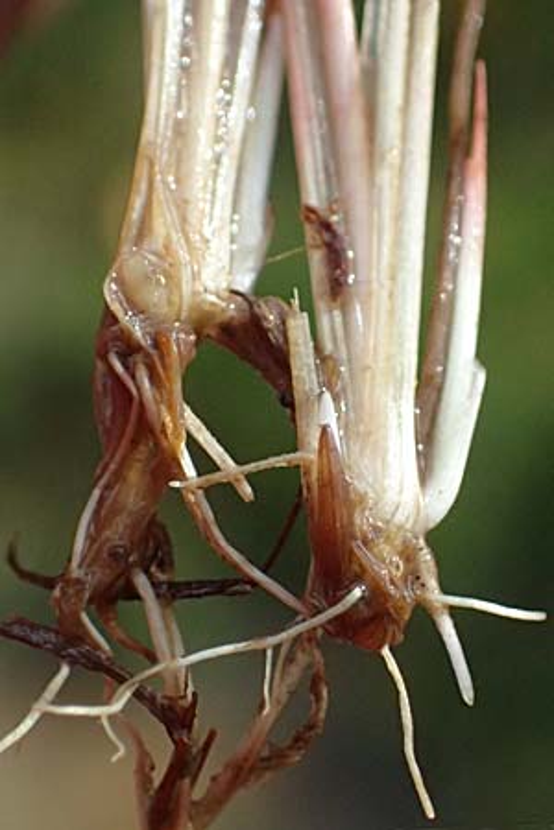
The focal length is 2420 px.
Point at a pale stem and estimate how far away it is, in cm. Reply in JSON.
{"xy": [462, 336], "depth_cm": 8.0}
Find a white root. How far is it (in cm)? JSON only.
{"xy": [207, 655], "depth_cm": 7.8}
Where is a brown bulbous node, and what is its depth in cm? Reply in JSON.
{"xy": [361, 559], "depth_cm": 7.7}
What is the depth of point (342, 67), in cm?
7.9
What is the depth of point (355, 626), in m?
0.078
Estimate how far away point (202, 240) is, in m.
0.078
